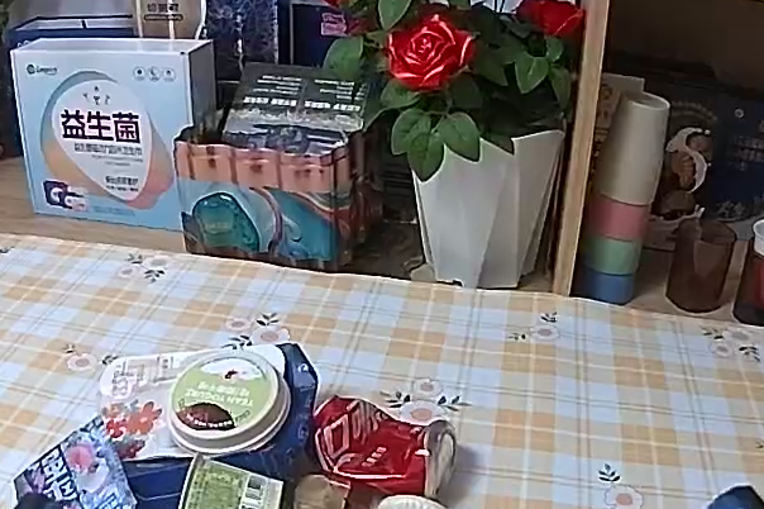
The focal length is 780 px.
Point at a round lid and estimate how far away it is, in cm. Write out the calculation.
Pixel: (225, 407)
Endpoints: (168, 409), (289, 395)
Size in the image = √((289 − 168)² + (409 − 395)²) = 122 px
Real size ≈ 8.7 cm
Depth = focal length × real size / size in the image = 780 × 8.7 / 122 = 55.6 cm
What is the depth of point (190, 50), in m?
0.874
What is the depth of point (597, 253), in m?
0.814
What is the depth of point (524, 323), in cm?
76.2
